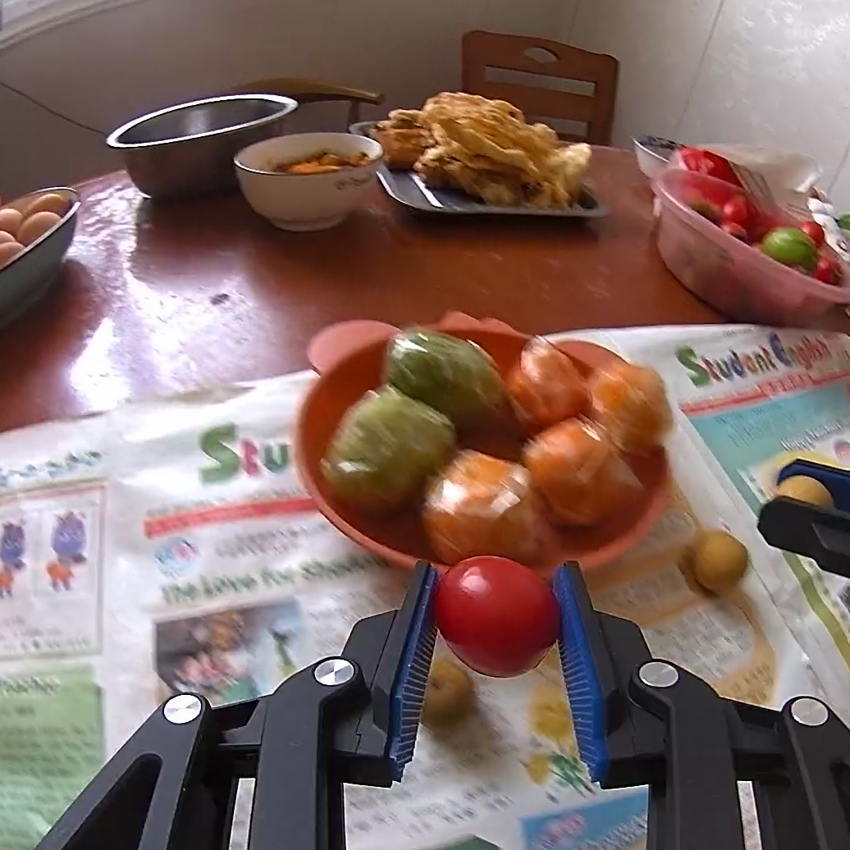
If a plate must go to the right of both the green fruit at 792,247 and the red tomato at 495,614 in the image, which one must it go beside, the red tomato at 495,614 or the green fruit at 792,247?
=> The green fruit
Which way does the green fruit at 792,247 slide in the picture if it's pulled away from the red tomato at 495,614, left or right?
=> Right
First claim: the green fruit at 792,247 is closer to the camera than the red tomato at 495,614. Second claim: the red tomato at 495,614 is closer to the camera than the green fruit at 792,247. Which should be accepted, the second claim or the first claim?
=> The second claim
